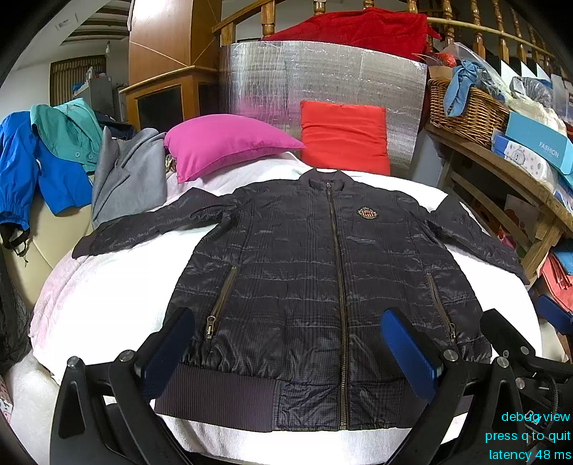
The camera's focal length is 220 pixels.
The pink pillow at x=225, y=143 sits 538 millimeters from the camera.
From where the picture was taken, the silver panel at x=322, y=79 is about 806 millimeters away.
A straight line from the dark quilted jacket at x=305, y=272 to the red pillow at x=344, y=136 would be 747 millimeters long.
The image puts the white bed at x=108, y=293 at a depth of 308 millimeters.
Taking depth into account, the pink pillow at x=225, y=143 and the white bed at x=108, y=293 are 470 millimeters apart.
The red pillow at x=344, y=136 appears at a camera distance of 839 millimeters.
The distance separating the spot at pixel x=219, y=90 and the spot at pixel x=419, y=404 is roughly 1295 millimeters.
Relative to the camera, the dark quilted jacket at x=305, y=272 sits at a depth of 337 millimeters.
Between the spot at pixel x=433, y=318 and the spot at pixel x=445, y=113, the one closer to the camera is the spot at pixel x=433, y=318.
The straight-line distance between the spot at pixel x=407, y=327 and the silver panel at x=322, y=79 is 1096 millimeters.
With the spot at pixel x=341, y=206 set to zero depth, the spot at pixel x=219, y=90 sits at 355 millimeters.
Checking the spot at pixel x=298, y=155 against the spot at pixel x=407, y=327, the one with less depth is the spot at pixel x=407, y=327.
